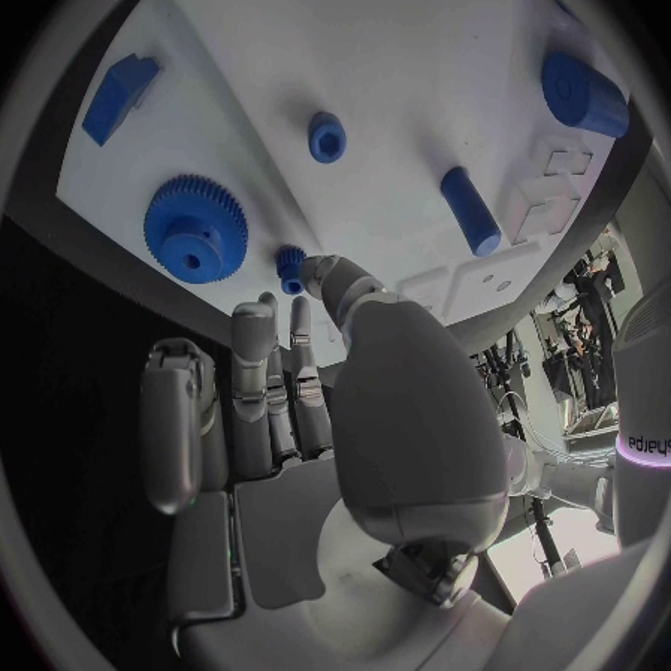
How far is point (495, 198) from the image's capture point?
0.344 ft

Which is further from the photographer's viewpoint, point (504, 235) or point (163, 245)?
point (504, 235)

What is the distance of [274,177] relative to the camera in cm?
8.7

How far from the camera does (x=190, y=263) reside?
0.303 feet

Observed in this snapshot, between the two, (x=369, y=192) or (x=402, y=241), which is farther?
(x=402, y=241)

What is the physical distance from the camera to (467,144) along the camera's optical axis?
0.07 metres

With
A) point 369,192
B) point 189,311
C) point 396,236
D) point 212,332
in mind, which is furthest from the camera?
point 212,332

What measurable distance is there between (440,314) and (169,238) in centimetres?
29.6

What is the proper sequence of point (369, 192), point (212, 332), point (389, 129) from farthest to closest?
1. point (212, 332)
2. point (369, 192)
3. point (389, 129)

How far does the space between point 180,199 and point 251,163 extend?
3.7 cm

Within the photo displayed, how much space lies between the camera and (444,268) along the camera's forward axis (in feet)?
0.56

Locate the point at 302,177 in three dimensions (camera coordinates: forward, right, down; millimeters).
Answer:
(78, -14, -56)

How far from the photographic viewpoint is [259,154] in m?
0.07

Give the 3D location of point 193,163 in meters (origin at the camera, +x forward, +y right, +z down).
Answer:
(0.067, -0.066, -0.065)

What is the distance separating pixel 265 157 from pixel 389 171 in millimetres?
58

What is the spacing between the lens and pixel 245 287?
14.9cm

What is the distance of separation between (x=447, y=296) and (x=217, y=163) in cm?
24.6

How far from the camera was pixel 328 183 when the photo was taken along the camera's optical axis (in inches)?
3.26

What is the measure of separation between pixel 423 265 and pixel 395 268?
0.03 metres

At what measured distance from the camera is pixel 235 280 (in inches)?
5.48

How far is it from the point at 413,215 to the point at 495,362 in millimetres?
932

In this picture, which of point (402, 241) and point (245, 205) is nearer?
point (245, 205)

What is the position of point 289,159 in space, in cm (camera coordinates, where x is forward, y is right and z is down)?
(6.9, -1.9, -5.8)
